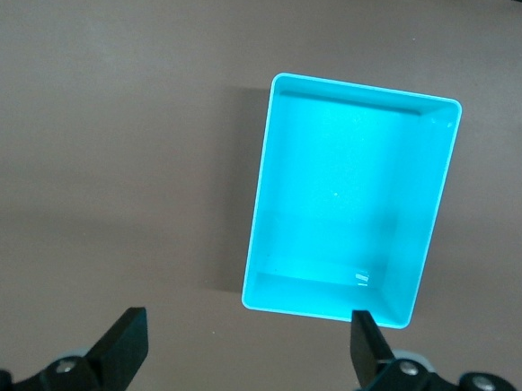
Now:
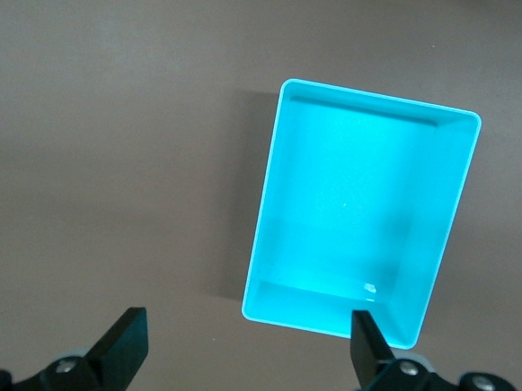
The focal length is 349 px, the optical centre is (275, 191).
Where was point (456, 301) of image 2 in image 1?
[445, 282]
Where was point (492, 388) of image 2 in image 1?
on the gripper
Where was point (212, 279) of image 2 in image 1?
[210, 273]
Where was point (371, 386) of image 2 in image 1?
on the gripper
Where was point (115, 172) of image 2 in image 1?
[109, 172]
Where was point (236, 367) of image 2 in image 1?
[237, 358]
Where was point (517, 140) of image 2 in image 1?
[495, 126]
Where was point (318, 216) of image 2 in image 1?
[311, 207]
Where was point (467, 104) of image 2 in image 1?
[448, 94]
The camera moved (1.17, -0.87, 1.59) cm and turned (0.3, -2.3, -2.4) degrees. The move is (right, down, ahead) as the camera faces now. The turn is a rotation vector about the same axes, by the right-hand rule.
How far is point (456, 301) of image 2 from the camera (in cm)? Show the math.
Match in image 1: (445, 282)
Lens distortion: small
With the camera's turn undone = (445, 282) rotated by (-0.3, 2.3, 2.4) degrees = (459, 293)
Shift in y = 293 - 301 = -8 px, too small to triangulate
Depth by eye ≈ 55.9 cm
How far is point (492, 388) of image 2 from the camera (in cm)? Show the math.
Match in image 1: it moves with the camera, so can't triangulate
Depth by eye ≈ 9.3 cm
